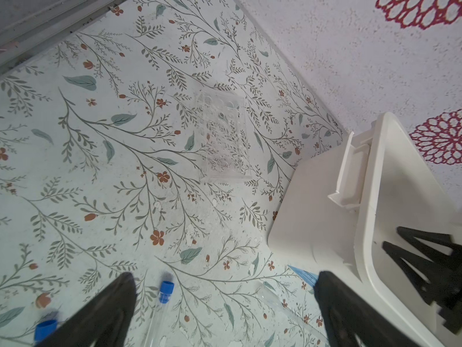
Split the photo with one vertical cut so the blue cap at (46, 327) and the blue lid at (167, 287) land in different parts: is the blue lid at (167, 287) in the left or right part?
Right
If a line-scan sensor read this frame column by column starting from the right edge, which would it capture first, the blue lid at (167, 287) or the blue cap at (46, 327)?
The blue lid
